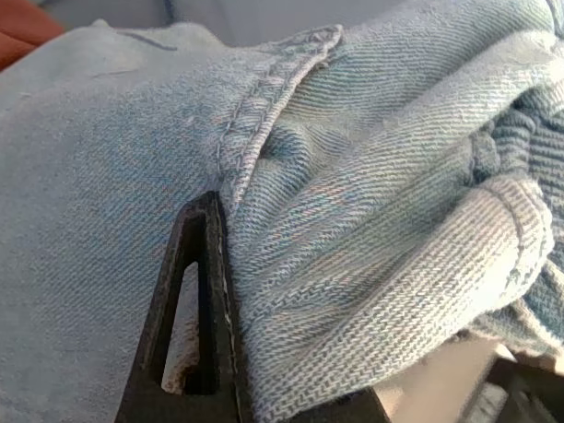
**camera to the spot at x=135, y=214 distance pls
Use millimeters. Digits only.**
143

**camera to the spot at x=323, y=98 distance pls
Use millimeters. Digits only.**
138

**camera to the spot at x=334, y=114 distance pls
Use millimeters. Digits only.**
138

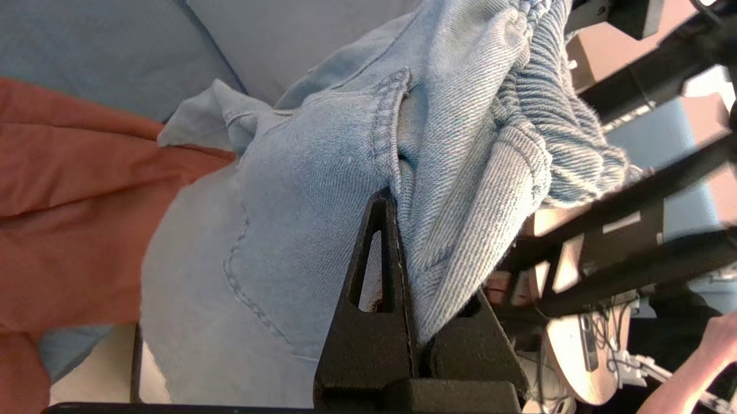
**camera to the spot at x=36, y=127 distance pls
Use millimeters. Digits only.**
426

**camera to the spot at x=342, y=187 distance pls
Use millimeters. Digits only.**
133

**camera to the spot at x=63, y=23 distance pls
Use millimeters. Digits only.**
458

